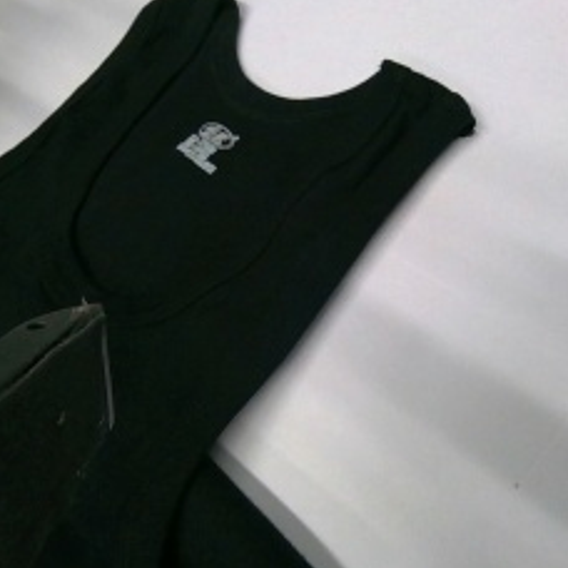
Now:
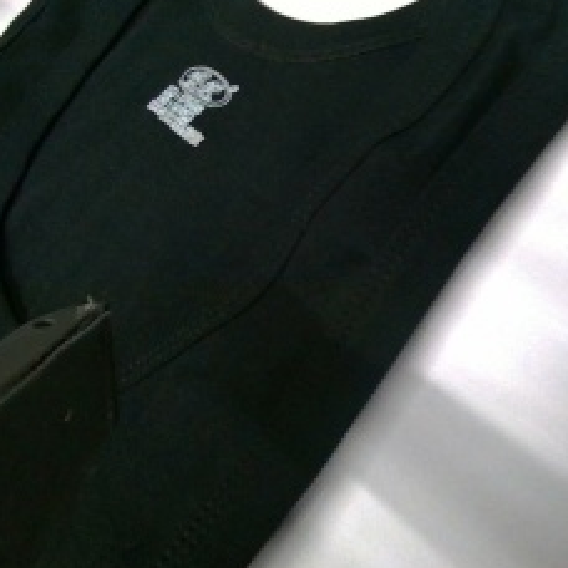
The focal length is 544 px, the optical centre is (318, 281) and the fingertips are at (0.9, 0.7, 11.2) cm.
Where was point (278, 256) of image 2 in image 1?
[264, 238]
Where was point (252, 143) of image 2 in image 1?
[247, 172]
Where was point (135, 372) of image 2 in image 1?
[173, 308]
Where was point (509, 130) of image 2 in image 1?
[401, 166]
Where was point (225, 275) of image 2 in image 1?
[230, 251]
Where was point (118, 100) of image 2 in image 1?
[155, 143]
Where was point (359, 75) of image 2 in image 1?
[316, 132]
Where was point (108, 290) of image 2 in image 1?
[151, 263]
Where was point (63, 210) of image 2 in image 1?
[119, 214]
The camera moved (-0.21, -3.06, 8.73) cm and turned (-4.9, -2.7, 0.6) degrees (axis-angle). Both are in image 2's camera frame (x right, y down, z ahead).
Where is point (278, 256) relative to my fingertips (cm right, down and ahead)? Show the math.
Match in image 1: (264, 238)
Lens distortion: small
With the camera's turn undone = (264, 238) rotated by (4.9, 2.7, -0.6) degrees = (289, 191)
Shift in y = 191 - 256 = -65 px
Pixels from centre = 191 - 281 = -90 px
Depth = (focal length · move down - pixels from centre · move ahead) / shift = (544 · (-3.06) - (-90) · 8.73) / (-65) = (-1664.64 - (-785.7)) / (-65) = -878.94 / (-65) = 13.5 cm
Right of the camera = (x - centre x) · depth / focal length = (278 - 318) · 13.5 / 544 = -1.0 cm
Down from the camera = (y - centre y) · depth / focal length = (256 - 281) · 13.5 / 544 = -0.6 cm
Offset = (right, down, depth) - fingertips = (-1.0, -0.6, 13.5) - (0.9, 0.7, 11.2) = (-1.9, -1.3, 2.3) cm
Between the fingers? no
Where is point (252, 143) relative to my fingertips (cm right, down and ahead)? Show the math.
Match in image 1: (247, 172)
Lens distortion: small
With the camera's turn undone = (247, 172) rotated by (4.9, 2.7, -0.6) degrees = (270, 124)
Shift in y = 124 - 143 = -19 px
Pixels from centre = 124 - 281 = -157 px
Depth = (focal length · move down - pixels from centre · move ahead) / shift = (544 · (-3.06) - (-157) · 8.73) / (-19) = (-1664.64 - (-1370.61)) / (-19) = -294.03 / (-19) = 15.5 cm
Right of the camera = (x - centre x) · depth / focal length = (252 - 318) · 15.5 / 544 = -1.9 cm
Down from the camera = (y - centre y) · depth / focal length = (143 - 281) · 15.5 / 544 = -3.9 cm
Offset = (right, down, depth) - fingertips = (-1.9, -3.9, 15.5) - (0.9, 0.7, 11.2) = (-2.8, -4.6, 4.3) cm
Between the fingers? no
